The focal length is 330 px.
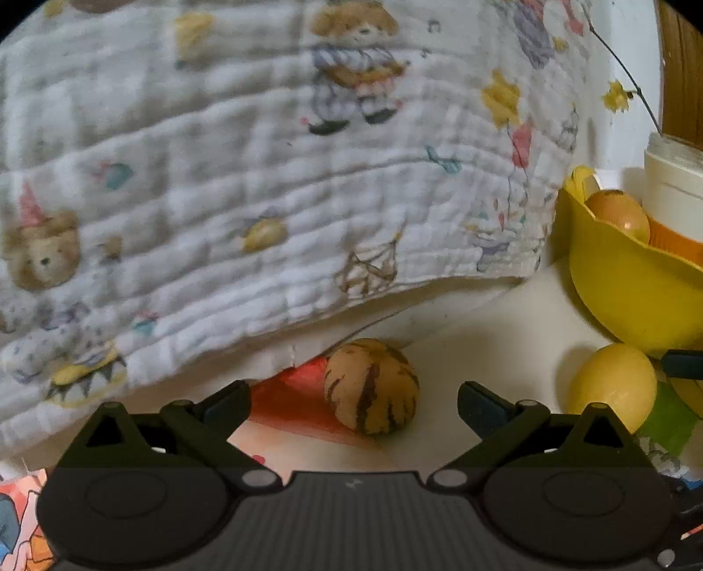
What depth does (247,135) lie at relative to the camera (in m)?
0.089

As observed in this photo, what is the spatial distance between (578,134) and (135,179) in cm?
32.1

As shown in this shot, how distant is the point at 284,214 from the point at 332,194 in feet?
0.064

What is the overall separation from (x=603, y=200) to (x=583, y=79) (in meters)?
0.089

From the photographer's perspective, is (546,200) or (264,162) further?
(546,200)

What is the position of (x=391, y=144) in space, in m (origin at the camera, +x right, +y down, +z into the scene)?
(0.014, -0.062, 0.115)

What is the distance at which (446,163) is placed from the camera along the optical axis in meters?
0.131

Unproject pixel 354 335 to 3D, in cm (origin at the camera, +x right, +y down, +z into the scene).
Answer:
(-0.1, 1.7, 18.0)

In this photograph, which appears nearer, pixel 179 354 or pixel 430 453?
pixel 179 354

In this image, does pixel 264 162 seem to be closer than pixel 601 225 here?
Yes

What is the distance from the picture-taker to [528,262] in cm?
21.9

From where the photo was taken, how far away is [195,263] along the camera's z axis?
0.101m

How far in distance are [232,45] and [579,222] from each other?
0.766ft

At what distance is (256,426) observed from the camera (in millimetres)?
168

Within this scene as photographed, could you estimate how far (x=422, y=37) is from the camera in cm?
9.4

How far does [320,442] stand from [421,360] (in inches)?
3.42

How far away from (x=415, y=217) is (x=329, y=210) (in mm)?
42

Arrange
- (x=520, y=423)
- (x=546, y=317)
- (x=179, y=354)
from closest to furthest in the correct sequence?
(x=520, y=423), (x=179, y=354), (x=546, y=317)

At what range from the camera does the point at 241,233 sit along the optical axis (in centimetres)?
10.5

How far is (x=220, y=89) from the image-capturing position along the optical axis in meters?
0.077

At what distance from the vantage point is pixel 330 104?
97 mm

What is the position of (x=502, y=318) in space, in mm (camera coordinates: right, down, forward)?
(115, 10, 237)

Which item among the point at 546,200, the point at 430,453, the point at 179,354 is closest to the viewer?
the point at 179,354
